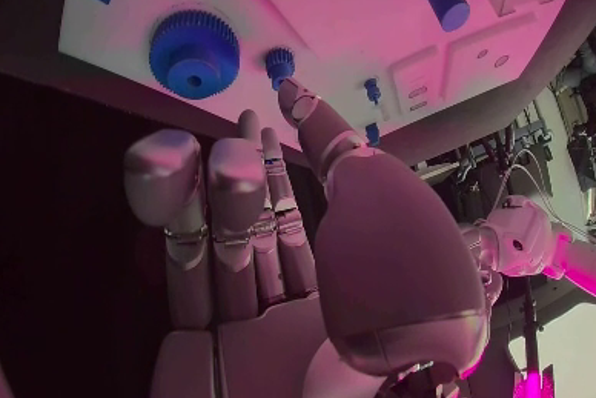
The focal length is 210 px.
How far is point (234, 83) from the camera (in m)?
0.155
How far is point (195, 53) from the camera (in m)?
0.099
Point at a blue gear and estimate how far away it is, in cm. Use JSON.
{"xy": [194, 56], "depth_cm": 9.8}
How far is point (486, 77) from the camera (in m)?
0.219
